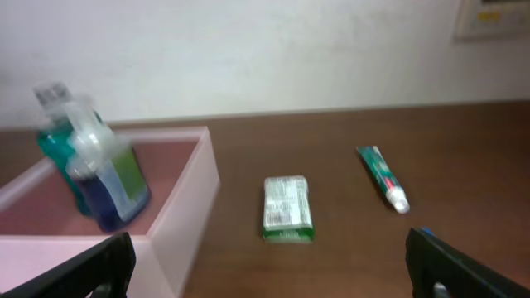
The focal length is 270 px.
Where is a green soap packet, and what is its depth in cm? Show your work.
Location: (287, 223)
Edges: (264, 209), (309, 209)
Span in the image = 309 - 264 = 45 px
True span ~ 5.2 cm
Depth = focal length * true span / span in the image = 270 * 5.2 / 45 = 31.2 cm
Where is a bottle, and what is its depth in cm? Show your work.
Location: (103, 170)
Edges: (67, 103), (133, 218)
Span in the image = sqrt((133 - 67)**2 + (218 - 103)**2) = 133 px
True span ~ 16.0 cm
Depth = focal length * true span / span in the image = 270 * 16.0 / 133 = 32.5 cm
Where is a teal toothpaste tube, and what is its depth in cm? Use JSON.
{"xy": [370, 154], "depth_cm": 41.9}
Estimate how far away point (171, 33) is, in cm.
55.2
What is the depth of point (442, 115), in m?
0.543
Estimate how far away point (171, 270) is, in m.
0.243
